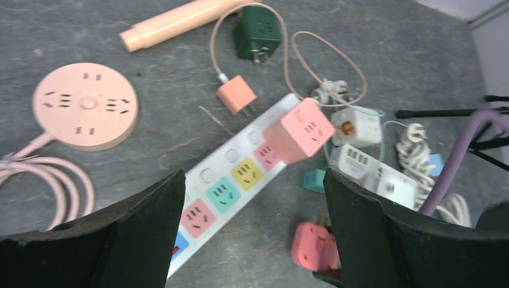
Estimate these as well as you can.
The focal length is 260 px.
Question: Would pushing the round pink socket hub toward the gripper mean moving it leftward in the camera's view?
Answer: No

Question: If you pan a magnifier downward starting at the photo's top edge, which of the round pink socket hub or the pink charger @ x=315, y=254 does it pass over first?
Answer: The round pink socket hub

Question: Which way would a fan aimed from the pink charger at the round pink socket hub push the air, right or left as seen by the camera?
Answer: Left

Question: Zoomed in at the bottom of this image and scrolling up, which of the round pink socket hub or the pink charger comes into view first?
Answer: The pink charger

